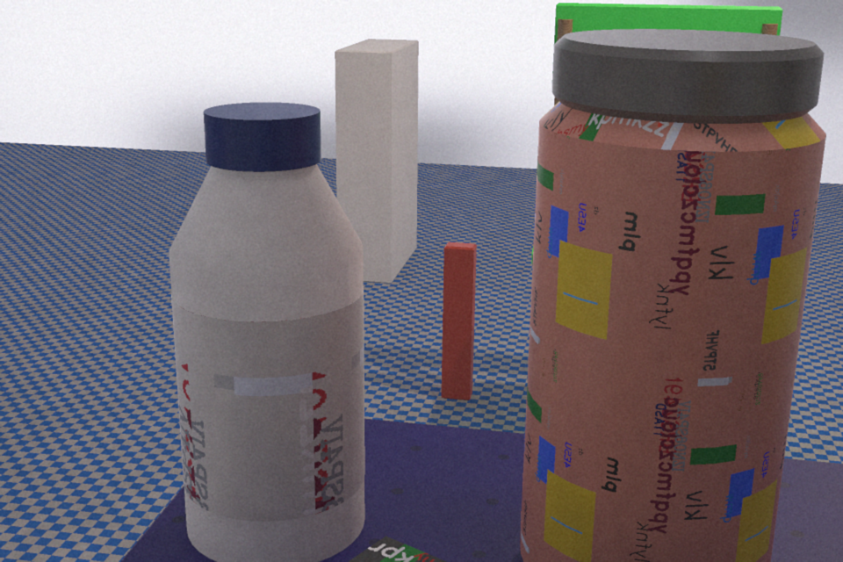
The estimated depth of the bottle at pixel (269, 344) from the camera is 0.26 m.
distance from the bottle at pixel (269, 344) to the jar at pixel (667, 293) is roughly 0.10 m
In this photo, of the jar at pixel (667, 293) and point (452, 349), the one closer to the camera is the jar at pixel (667, 293).
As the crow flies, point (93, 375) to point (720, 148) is 2.36 m.
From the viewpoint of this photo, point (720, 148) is 0.22 m away.
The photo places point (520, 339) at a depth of 2.67 m.
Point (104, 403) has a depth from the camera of 2.27 m.
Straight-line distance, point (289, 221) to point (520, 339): 2.43 m.
